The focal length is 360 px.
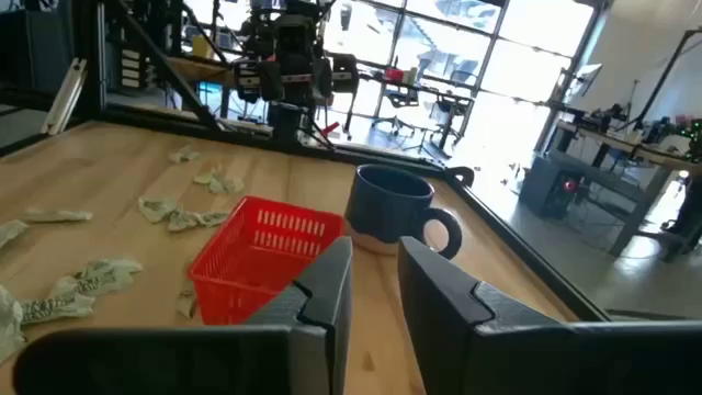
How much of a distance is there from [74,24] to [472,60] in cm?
428.2

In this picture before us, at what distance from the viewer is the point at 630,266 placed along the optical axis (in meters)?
2.746

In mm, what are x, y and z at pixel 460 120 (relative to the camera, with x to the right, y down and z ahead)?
(1346, -913, 4333)

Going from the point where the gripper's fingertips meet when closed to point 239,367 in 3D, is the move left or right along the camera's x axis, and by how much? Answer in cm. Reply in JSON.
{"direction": "left", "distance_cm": 2.1}

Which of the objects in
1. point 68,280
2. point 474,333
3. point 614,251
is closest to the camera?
point 474,333

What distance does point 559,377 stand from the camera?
4.1 cm

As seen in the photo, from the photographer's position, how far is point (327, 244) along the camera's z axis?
399 mm

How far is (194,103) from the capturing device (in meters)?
0.663

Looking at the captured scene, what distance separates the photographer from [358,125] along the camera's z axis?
14.165ft

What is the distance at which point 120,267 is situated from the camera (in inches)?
12.40

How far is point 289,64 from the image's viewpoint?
53.2 cm

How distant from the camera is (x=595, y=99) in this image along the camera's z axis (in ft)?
12.313

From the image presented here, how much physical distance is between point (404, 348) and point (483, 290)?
0.268 meters

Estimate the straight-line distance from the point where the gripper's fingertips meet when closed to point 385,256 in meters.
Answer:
0.349

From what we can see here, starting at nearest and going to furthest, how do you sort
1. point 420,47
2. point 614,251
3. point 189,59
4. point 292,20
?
point 292,20, point 189,59, point 614,251, point 420,47

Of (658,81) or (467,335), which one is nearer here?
(467,335)

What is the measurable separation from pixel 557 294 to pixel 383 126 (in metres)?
4.096

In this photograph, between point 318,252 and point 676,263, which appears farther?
point 676,263

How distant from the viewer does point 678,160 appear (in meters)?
2.533

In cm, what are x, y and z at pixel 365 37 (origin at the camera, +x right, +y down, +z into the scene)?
(19.5, -183.2, 415.1)

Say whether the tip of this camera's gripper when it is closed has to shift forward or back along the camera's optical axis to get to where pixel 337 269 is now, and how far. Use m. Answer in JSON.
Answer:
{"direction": "back", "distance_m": 0.027}

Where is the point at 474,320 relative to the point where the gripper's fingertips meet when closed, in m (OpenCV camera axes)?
(0.011, 0.003, -0.048)

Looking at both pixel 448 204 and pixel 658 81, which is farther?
pixel 658 81

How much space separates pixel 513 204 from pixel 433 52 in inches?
78.56

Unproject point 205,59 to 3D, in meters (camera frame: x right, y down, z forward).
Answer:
(-0.659, -0.624, 1.638)

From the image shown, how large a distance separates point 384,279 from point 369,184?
4.38 inches

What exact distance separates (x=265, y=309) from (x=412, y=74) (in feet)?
13.992
